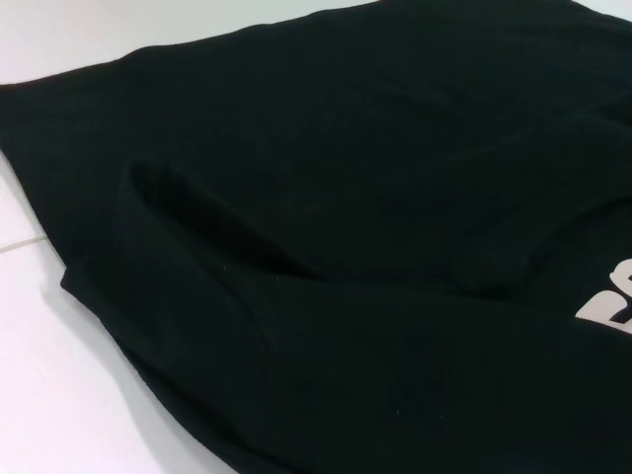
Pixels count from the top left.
Point (530, 107) sits 17 inches from the camera.
In the real scene, point (530, 107) and point (463, 374) are separated by 10 inches, point to point.
The camera's distance to point (529, 344) comes out to 10 inches.
Between point (186, 411) and point (353, 66), the one closer to the camera is point (186, 411).
Of point (364, 115) and point (463, 374), the more remote from the camera is point (364, 115).
